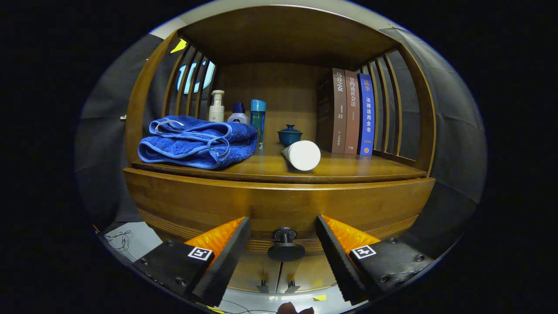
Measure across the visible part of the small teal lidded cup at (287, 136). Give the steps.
Physical span ~ 6.0 cm
Edges: (280, 143), (297, 129)
Span in the image = sqrt((297 - 280)**2 + (143 - 129)**2) = 22 px
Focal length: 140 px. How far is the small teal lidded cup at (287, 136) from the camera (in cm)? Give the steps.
Depth = focal length * physical span / span in the image = 140 * 6.0 / 22 = 38.2 cm
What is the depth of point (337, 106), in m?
0.302
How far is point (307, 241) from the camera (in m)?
0.137
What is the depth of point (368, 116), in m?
0.301
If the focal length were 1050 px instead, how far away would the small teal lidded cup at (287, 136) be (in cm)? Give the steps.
Depth = focal length * physical span / span in the image = 1050 * 6.0 / 22 = 286.4 cm
